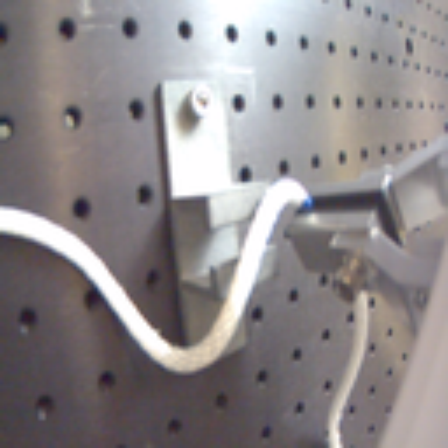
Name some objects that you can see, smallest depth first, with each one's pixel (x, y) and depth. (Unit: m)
metal bracket: [208, 208]; 0.121 m
silver screw: [201, 99]; 0.143 m

